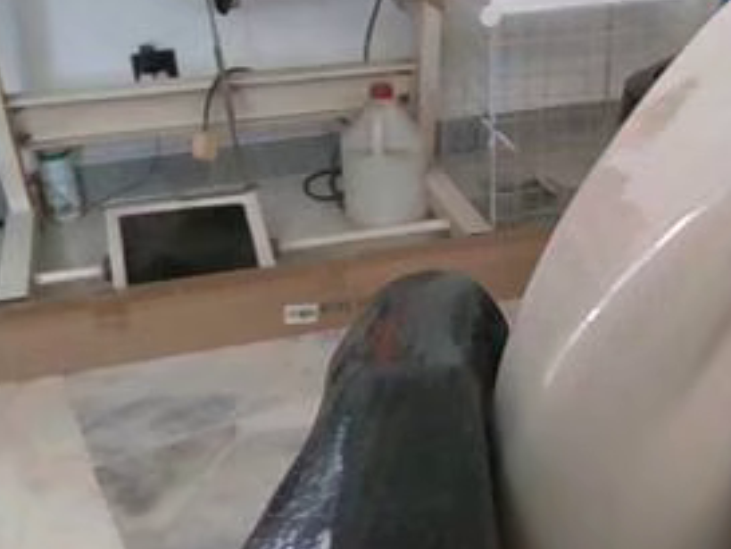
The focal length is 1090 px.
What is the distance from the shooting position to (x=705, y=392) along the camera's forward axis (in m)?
0.062

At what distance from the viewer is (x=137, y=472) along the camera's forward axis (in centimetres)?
137.4

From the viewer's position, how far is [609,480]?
6.5 cm

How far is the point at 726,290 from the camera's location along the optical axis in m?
0.060

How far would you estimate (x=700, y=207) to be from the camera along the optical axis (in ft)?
0.194
